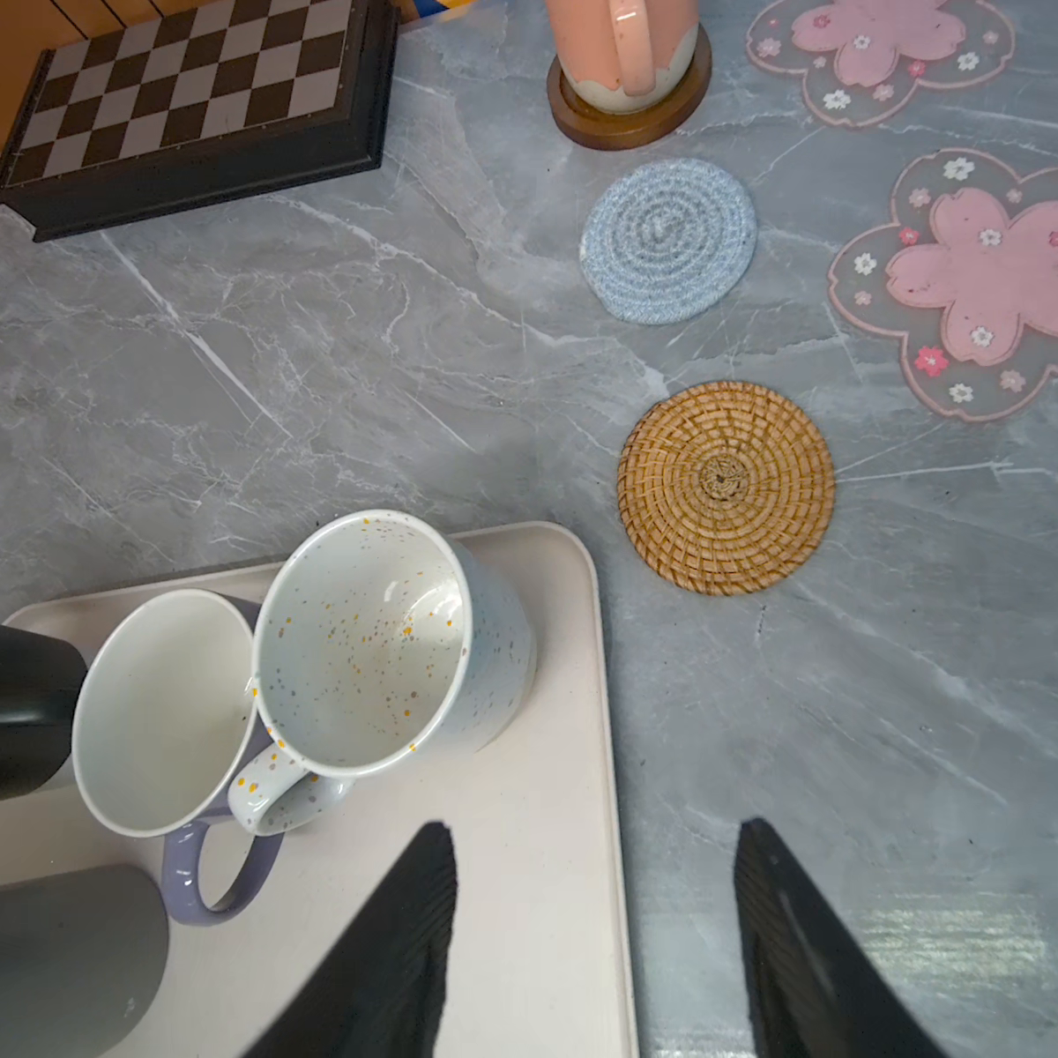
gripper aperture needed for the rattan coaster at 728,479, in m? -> 0.11 meters
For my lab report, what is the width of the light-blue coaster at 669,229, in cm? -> 10 centimeters
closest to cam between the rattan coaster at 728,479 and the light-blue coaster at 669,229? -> the rattan coaster
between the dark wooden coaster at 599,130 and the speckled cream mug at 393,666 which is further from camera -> the dark wooden coaster
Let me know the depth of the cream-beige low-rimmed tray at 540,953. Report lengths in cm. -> 26 centimeters
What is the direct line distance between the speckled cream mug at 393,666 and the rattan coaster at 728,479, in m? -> 0.19 meters
